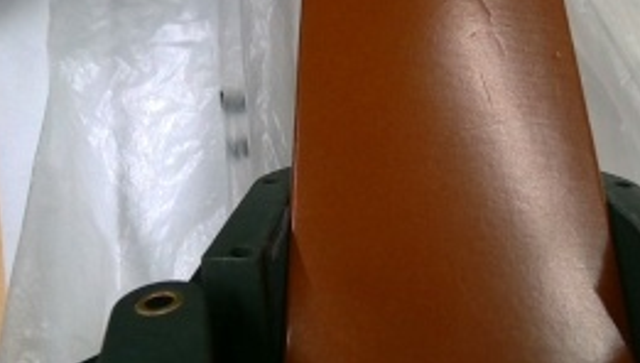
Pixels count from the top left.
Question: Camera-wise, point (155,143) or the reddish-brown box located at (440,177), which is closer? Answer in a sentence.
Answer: It's the reddish-brown box located at (440,177).

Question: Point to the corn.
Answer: No corn in view, so I can't say.

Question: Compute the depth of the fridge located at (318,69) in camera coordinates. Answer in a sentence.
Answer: The camera can't see the fridge from here.

